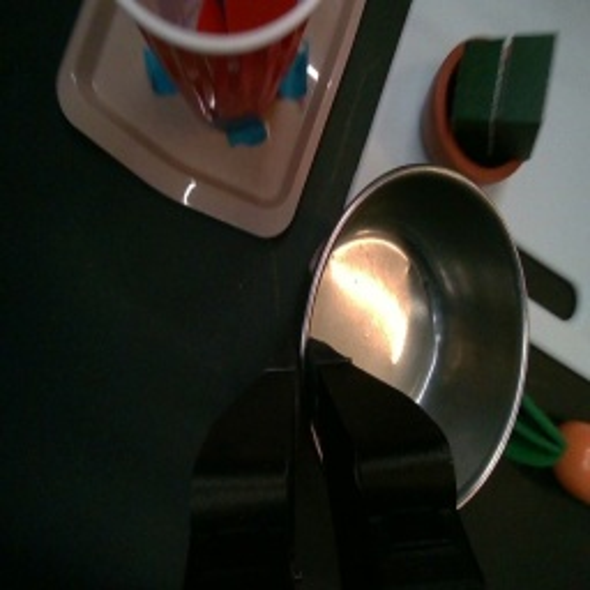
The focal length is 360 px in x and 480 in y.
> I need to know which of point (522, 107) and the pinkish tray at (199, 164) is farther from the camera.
pinkish tray at (199, 164)
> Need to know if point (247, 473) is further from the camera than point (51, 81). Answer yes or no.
no
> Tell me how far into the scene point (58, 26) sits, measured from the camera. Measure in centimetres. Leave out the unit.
21.9
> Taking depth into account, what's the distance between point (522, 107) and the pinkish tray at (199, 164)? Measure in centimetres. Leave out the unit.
18.3
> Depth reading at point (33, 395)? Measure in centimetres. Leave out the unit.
22.4
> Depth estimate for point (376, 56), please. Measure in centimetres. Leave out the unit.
24.1
